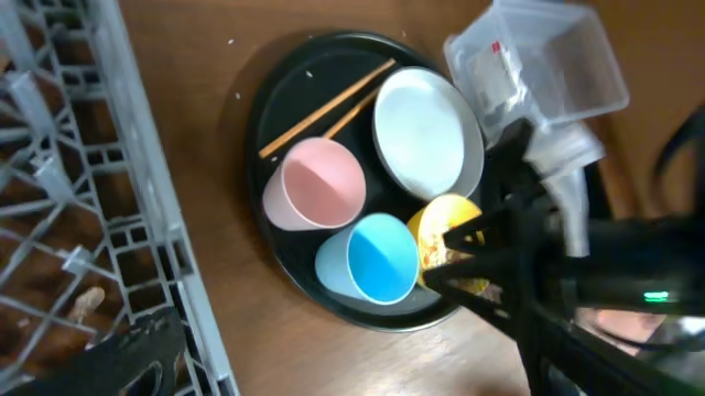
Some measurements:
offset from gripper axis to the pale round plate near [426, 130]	Right 99 mm, down 59 mm
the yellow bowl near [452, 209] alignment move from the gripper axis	Right 118 mm, down 129 mm
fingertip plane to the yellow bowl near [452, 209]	310 mm
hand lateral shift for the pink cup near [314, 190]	Left 38 mm
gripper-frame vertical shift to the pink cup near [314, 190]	Down 73 mm
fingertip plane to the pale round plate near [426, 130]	408 mm
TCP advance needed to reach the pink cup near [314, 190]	242 mm
